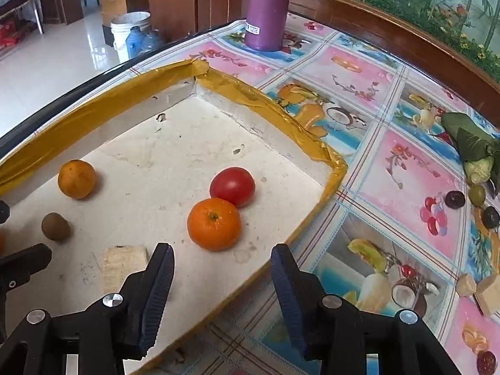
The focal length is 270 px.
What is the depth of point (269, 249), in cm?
18.2
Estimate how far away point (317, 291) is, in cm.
8.2
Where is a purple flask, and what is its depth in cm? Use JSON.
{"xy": [273, 9], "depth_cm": 32.8}
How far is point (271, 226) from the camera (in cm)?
19.4
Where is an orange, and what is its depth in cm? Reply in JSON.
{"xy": [212, 219], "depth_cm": 16.6}
